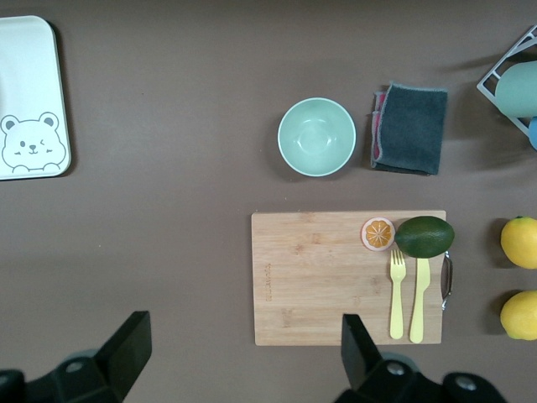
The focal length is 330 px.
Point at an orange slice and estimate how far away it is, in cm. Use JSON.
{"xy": [379, 230], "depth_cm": 54.6}
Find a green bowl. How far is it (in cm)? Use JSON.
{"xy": [315, 132], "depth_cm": 53.8}
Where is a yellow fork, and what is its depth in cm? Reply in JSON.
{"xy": [398, 269], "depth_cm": 54.5}
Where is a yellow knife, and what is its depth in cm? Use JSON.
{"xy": [424, 272], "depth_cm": 55.0}
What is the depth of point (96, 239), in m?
0.59
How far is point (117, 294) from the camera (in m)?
0.59
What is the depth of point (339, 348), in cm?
58.7
